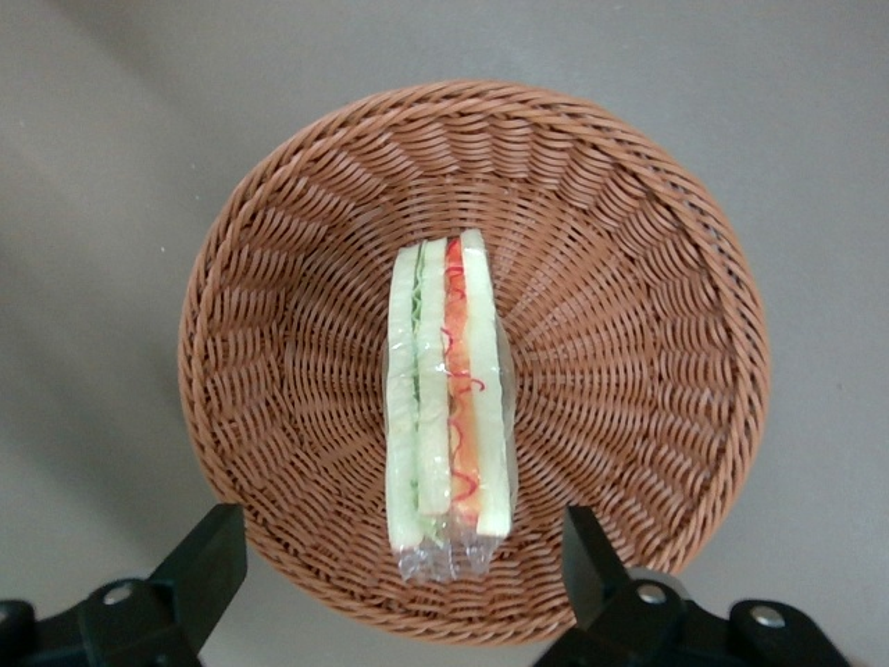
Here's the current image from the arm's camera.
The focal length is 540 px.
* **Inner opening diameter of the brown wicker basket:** 27.3 centimeters
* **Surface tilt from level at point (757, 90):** 0 degrees
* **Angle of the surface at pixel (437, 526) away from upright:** 76 degrees
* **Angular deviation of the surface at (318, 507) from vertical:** 32 degrees
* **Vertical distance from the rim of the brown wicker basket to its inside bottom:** 4.7 centimeters
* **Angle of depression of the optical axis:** 77 degrees
